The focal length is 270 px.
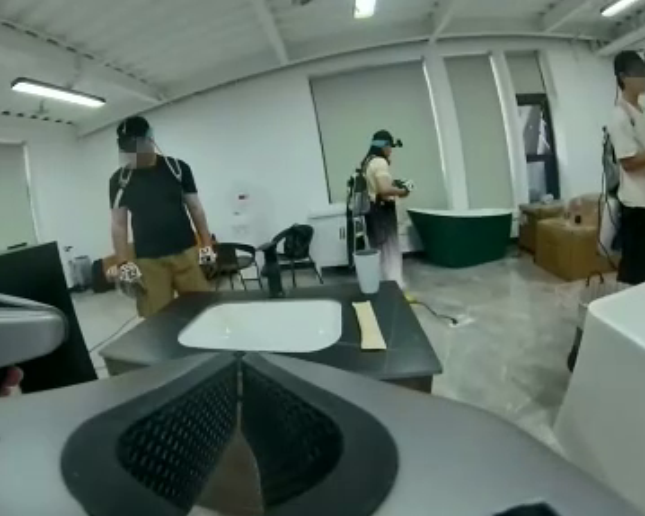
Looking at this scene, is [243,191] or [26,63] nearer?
[26,63]

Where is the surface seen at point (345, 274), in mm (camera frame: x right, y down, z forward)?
(284, 197, 3393)

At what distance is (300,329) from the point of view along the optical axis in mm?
827

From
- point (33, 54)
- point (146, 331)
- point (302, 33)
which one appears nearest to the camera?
point (146, 331)

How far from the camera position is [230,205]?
3.610 metres

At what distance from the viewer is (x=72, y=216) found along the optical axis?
340.4cm

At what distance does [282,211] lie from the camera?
3.625m

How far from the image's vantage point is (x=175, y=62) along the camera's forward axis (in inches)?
97.00

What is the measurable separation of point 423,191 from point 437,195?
0.210m

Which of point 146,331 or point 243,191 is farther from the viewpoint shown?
point 243,191

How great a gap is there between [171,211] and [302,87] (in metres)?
2.881

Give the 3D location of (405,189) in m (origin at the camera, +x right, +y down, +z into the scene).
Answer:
(0.769, -0.603, 2.476)

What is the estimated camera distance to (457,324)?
2048 mm

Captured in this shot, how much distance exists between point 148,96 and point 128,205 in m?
2.821

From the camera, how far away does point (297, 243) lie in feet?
9.977

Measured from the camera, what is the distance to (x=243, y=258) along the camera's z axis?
2.964m

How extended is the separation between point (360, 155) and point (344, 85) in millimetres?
991

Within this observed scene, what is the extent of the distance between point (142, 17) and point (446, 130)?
3.714 metres

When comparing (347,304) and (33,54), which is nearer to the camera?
(347,304)

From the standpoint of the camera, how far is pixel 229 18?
1986 millimetres

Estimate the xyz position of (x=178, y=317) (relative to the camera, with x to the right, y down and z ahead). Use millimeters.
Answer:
(-469, 213, 825)

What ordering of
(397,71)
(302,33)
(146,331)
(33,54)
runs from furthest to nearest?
(397,71), (302,33), (33,54), (146,331)

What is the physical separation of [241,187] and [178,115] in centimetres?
152.5
